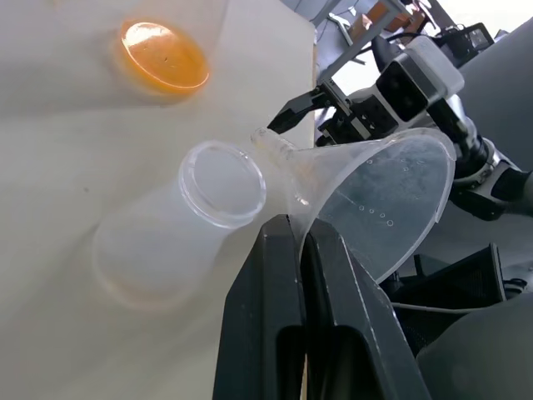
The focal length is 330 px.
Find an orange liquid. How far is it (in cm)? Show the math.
Pixel: (161, 54)
Edge pixels: (122, 45), (209, 72)
Size in pixels = √((209 - 122)² + (72 - 45)²) = 91 px
Real size ≈ 8.7 cm
Depth = focal length · real size / size in pixels = 330 · 8.7 / 91 = 31.5 cm
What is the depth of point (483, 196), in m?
0.367
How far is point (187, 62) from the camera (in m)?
0.340
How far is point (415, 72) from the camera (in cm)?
23.0
